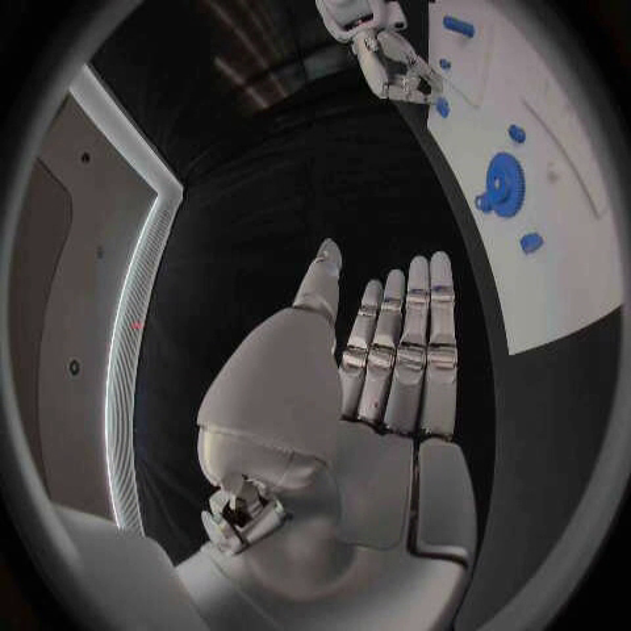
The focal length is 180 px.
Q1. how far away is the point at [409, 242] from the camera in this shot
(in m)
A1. About 0.667 m

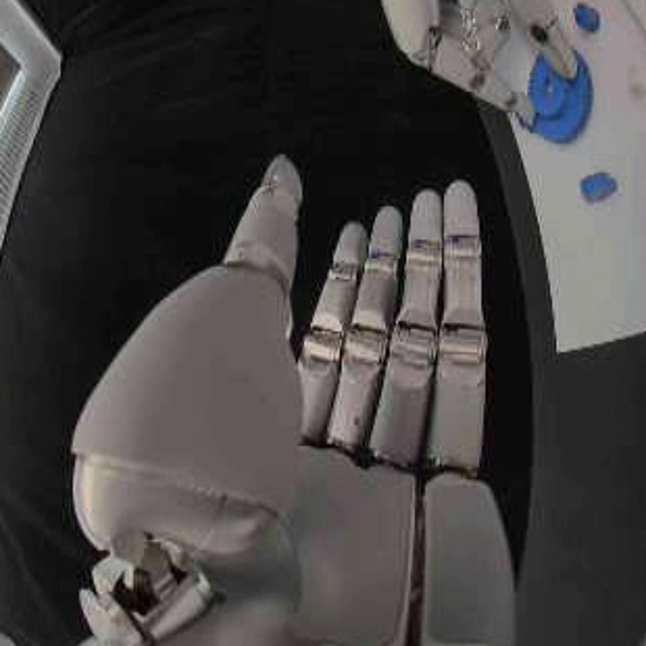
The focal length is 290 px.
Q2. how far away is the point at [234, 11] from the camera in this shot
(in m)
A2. About 0.860 m

